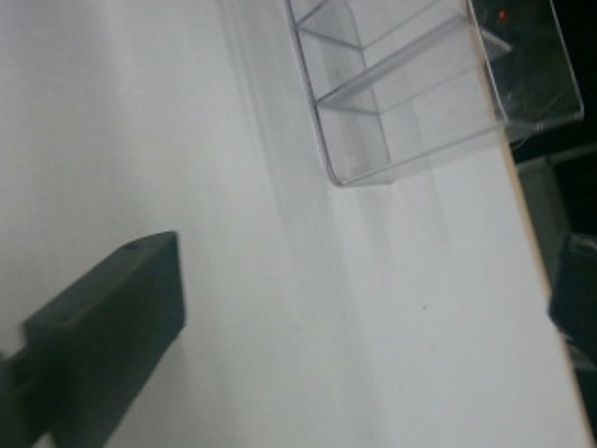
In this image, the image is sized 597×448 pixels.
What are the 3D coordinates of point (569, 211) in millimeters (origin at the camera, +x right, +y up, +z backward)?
(1008, 45, -1428)

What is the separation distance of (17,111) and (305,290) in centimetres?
11.5

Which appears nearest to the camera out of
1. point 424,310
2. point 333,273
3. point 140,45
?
point 140,45

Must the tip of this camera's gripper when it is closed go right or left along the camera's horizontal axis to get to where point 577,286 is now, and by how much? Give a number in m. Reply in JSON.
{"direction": "right", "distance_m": 0.042}

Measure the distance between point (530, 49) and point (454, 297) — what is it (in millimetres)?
152

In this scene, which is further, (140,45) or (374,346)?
(374,346)

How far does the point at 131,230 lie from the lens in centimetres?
13.2

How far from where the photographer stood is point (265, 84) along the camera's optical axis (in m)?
0.19

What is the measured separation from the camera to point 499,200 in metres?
0.35

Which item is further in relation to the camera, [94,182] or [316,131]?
[316,131]

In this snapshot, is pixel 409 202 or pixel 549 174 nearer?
pixel 409 202

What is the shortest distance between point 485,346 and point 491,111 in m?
0.19

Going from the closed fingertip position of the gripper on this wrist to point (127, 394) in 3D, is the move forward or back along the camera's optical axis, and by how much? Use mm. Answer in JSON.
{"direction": "back", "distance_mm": 36}

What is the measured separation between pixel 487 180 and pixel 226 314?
0.929 feet

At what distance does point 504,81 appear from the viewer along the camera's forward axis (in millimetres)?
181

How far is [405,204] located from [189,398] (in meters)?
0.17

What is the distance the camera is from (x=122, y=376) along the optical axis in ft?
0.24

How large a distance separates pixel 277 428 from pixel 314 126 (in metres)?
0.14

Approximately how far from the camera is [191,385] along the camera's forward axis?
13.3cm

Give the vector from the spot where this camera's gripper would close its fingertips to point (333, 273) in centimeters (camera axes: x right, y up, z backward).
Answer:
(-0.1, -1.7, -7.6)

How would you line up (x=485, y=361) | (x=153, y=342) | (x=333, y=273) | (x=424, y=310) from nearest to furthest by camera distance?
(x=153, y=342), (x=333, y=273), (x=424, y=310), (x=485, y=361)

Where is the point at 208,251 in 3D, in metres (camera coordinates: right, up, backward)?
(-0.032, -0.010, -0.148)

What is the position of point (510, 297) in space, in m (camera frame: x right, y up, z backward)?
(0.174, -0.061, -0.320)

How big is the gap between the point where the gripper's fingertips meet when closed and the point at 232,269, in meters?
0.06

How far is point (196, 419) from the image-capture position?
0.13 metres

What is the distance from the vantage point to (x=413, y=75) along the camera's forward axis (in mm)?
161

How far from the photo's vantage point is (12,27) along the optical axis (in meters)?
0.12
